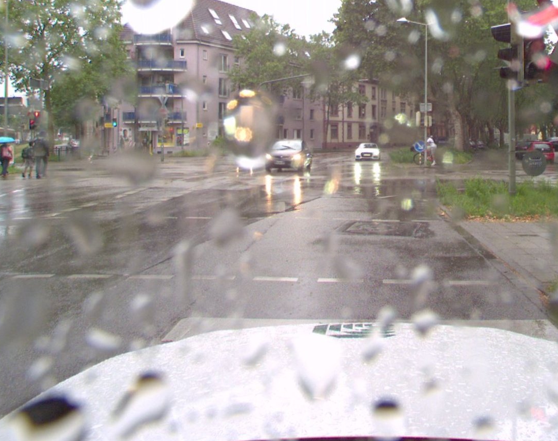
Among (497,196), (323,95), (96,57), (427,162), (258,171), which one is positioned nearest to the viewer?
(497,196)

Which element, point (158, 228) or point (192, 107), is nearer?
point (158, 228)

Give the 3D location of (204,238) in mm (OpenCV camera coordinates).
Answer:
(-1057, 236, 7816)

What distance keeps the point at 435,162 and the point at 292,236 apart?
2357 centimetres

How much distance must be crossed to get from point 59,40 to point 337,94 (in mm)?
33375

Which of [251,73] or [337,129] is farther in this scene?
[337,129]

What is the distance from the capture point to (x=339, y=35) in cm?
3748

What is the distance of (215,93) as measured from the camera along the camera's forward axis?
55683 mm

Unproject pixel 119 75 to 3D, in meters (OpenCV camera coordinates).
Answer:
(-11.91, -10.88, 38.43)

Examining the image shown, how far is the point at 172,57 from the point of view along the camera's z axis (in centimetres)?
5518

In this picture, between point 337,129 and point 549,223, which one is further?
point 337,129

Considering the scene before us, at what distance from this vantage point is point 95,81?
36052 mm

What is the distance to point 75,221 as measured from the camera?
10005 millimetres

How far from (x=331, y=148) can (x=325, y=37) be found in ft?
48.5

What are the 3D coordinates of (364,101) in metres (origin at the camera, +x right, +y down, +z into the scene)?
(11.91, -15.90, 65.91)

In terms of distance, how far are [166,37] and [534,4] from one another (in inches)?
2020

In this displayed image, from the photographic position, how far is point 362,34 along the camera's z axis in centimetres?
3182

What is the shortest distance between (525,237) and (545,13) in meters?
3.15

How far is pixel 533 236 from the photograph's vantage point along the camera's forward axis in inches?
262

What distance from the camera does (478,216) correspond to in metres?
8.94

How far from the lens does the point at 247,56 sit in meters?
53.7

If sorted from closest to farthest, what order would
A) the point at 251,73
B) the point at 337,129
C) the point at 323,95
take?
the point at 251,73, the point at 323,95, the point at 337,129

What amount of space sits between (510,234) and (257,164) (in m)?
23.8
